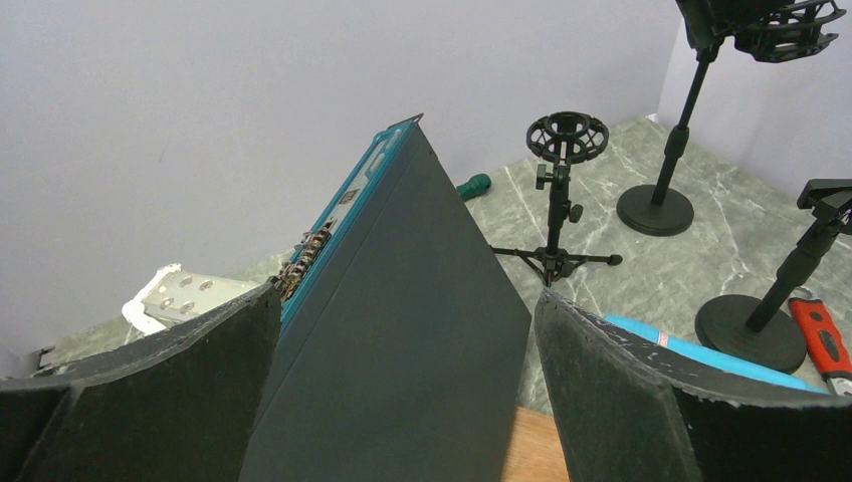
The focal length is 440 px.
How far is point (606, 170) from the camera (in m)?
0.77
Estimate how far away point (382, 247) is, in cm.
32.3
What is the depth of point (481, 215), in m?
0.72
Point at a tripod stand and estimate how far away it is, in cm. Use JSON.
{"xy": [566, 136], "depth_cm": 50.6}
